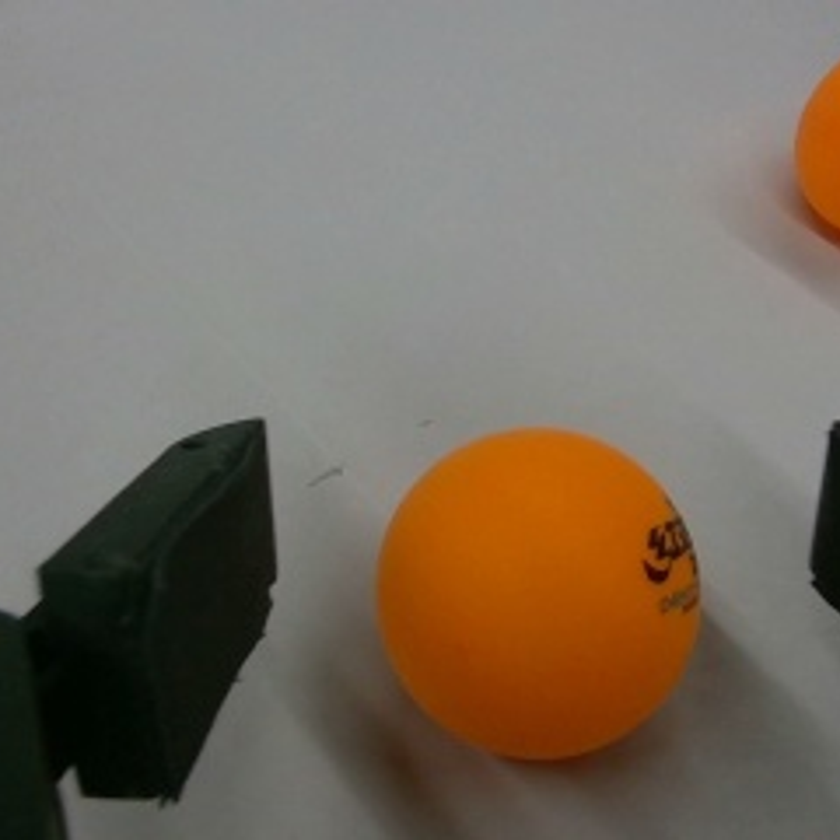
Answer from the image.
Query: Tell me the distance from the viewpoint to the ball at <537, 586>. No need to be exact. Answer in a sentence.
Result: The ball at <537, 586> appears at a camera distance of 8 cm.
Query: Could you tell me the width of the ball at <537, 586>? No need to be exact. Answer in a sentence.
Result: The ball at <537, 586> measures 4 cm across.
